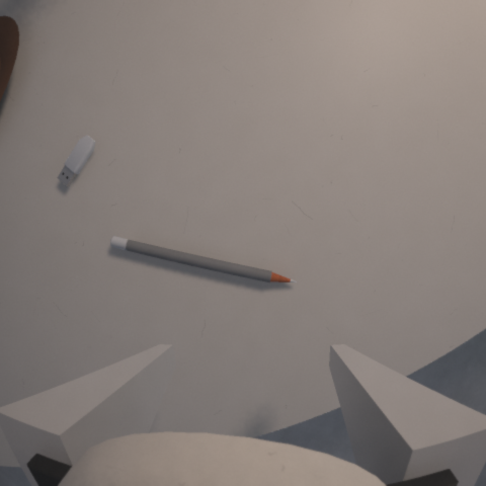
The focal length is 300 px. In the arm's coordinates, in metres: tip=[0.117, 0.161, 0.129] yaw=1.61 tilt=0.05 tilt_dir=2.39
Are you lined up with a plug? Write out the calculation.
Plug: at (77, 160)
Where the gripper would land: (252, 323)
Gap right in the picture ≈ -0.126 m
Gap up in the picture ≈ 0.117 m
Picture right, in the arm's axes = (cos(yaw), sin(yaw)) = (cos(1.61), sin(1.61)) = (-0.039, 0.999)
Picture up, in the arm's axes = (-sin(yaw), cos(yaw)) = (-0.999, -0.039)
Move = gap right · picture right + gap up · picture up = -0.126 · (-0.039, 0.999) + 0.117 · (-0.999, -0.039) = (-0.112, -0.130) m
New position = tip + move = (0.117, 0.161) + (-0.112, -0.130) = (0.005, 0.031) m
Distance to move = √((-0.112)² + (-0.130)²) = 0.172 m
Lined up (within 0.02 m)? 0.172 ≥ 0.02, so no
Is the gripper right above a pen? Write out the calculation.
Pen: at (197, 260)
Where the gripper would land: (252, 323)
Gap right in the picture ≈ -0.034 m
Gap up in the picture ≈ 0.044 m
Picture right, in the arm's axes = (cos(yaw), sin(yaw)) = (cos(1.61), sin(1.61)) = (-0.039, 0.999)
Picture up, in the arm's axes = (-sin(yaw), cos(yaw)) = (-0.999, -0.039)
Move = gap right · picture right + gap up · picture up = -0.034 · (-0.039, 0.999) + 0.044 · (-0.999, -0.039) = (-0.043, -0.036) m
New position = tip + move = (0.117, 0.161) + (-0.043, -0.036) = (0.074, 0.125) m
Distance to move = √((-0.043)² + (-0.036)²) = 0.056 m
Lined up (within 0.02 m)? 0.056 ≥ 0.02, so no
